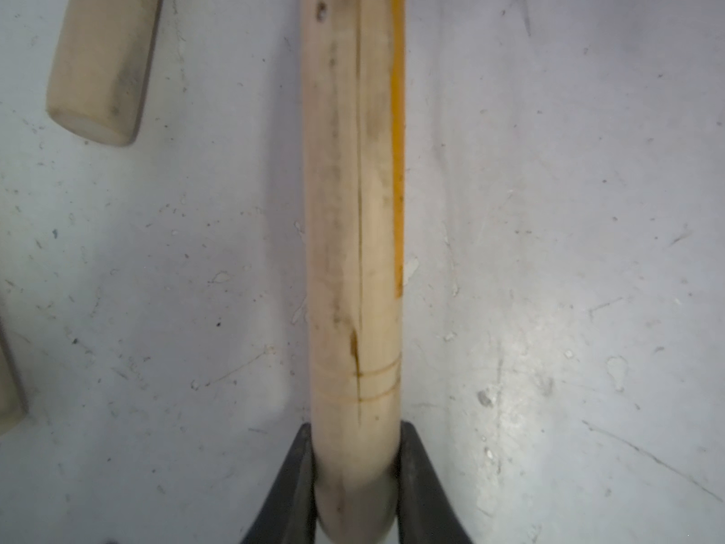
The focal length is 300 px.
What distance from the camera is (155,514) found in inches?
4.18

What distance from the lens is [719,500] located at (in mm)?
95

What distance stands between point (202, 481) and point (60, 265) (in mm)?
93

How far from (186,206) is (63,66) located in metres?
0.05

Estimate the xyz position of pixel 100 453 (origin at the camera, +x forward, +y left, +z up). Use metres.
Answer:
(0.109, 0.094, -0.061)

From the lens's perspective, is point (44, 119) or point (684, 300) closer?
point (684, 300)

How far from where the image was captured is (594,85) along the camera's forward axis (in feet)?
0.36

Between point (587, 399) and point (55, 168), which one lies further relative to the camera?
point (55, 168)

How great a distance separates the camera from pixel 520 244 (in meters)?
0.11

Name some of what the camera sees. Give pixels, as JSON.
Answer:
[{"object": "small sickle", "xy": [354, 235]}]

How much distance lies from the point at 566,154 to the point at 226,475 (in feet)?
0.52

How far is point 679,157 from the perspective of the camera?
0.10 m

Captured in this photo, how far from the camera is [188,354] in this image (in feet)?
0.36

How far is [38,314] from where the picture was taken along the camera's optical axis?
0.12m

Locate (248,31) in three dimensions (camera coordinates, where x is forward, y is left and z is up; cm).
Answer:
(11.9, 4.5, 8.9)

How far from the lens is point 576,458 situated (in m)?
0.10
